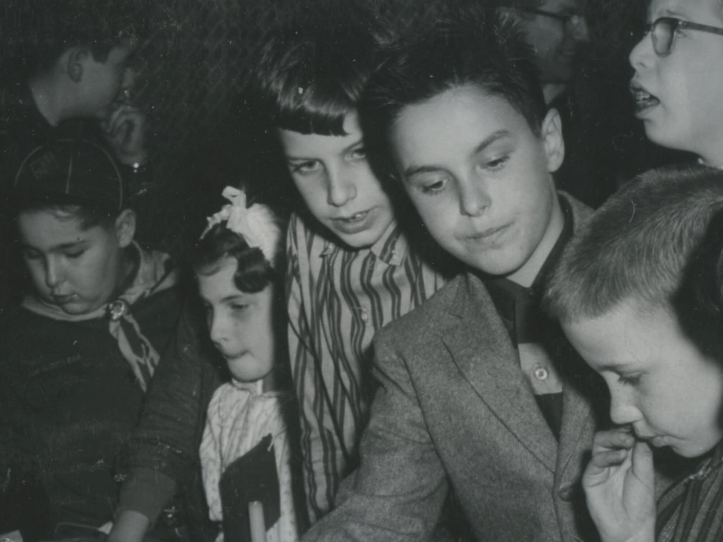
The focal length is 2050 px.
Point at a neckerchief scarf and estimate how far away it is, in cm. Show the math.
Position in the image: (121, 314)
Edge pixels: (47, 320), (171, 270)
Size in pixels = sqrt((171 - 47)**2 + (320 - 270)**2) = 134 px
Actual size ~ 18.0 cm
Distance = focal length * actual size / size in pixels = 2050 * 18.0 / 134 = 275.4 cm
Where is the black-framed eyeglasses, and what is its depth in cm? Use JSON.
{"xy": [679, 24], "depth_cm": 204.8}
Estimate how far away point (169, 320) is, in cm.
278.8
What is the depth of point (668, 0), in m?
2.062
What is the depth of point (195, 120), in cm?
250.5
